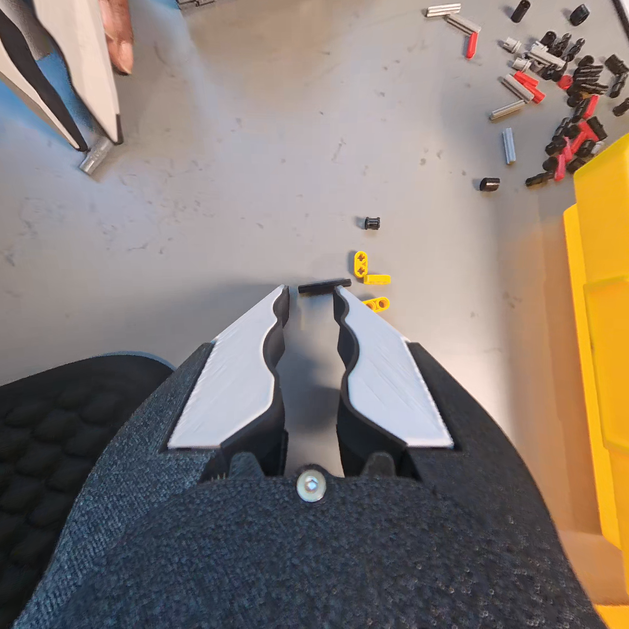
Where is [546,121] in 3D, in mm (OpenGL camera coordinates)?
(155, 129, -176)

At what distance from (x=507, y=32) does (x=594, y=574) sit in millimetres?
339

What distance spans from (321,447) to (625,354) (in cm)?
14.7

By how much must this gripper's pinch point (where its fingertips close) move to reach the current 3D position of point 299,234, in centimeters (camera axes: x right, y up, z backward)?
(-0.9, 3.5, -0.9)

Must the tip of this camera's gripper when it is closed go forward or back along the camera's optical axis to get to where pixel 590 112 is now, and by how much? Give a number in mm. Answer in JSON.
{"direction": "forward", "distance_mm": 20}

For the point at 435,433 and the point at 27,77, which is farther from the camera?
the point at 27,77

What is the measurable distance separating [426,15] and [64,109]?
24.0 cm

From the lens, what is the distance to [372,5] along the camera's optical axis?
184 mm

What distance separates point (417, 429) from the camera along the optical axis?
0.066 m

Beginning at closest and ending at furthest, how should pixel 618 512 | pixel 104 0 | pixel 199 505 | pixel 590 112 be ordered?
pixel 199 505 → pixel 618 512 → pixel 104 0 → pixel 590 112

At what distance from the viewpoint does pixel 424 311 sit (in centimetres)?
15.7

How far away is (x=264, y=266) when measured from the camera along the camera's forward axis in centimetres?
15.8

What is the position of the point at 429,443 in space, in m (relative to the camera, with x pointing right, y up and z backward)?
(0.028, -0.031, -0.063)

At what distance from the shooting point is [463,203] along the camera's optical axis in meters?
0.167

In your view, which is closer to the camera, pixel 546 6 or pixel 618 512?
pixel 618 512

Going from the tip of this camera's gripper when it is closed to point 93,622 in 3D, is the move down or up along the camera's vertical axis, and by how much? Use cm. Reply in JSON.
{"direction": "down", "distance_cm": 5.7}

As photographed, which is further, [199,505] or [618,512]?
[618,512]

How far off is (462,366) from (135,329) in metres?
0.190

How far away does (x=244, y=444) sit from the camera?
0.214 feet

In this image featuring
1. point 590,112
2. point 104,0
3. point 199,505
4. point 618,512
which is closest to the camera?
point 199,505

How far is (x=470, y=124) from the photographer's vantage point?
0.572 feet

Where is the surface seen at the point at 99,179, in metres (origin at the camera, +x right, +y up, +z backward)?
(-0.131, 0.083, -0.162)

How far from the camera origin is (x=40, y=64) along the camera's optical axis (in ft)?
0.554

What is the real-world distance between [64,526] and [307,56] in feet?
0.967

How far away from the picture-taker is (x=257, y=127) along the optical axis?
16.9 cm

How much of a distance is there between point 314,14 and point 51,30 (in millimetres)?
154

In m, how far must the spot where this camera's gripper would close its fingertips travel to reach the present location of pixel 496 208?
0.128
